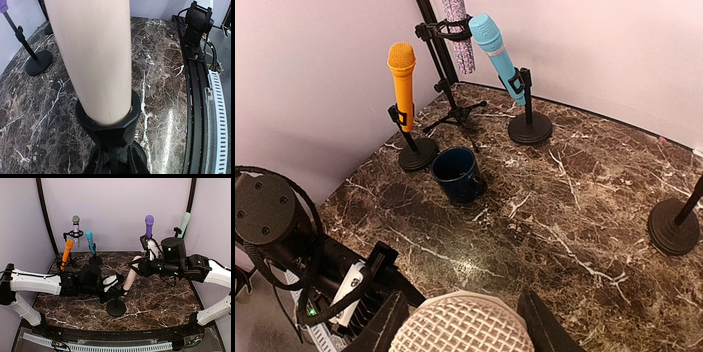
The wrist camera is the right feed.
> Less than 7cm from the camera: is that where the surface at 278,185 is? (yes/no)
No
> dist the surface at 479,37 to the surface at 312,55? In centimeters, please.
46.5cm
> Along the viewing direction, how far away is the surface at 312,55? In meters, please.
0.529m
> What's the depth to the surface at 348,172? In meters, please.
0.749m
